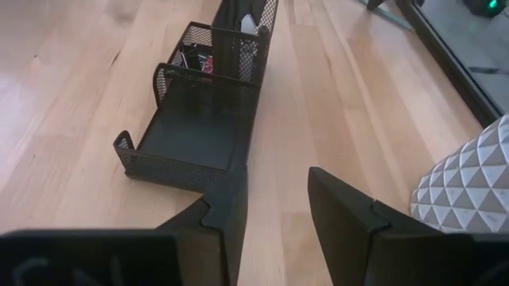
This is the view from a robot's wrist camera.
Question: how far ahead of the gripper tips is the organizer at x=199, y=136 along its axis
Report lengths in mm.
Answer: About 154 mm

Question: teleop check: sideways distance from claw to the organizer at x=199, y=136? Report lengths in mm.
Answer: 67 mm left

